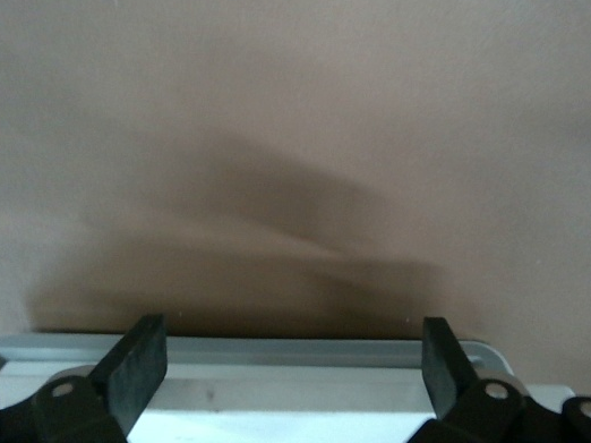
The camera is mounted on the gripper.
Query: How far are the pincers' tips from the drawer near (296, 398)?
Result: 0.035 m
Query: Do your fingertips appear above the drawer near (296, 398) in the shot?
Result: yes
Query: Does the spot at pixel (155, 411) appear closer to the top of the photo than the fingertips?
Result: no
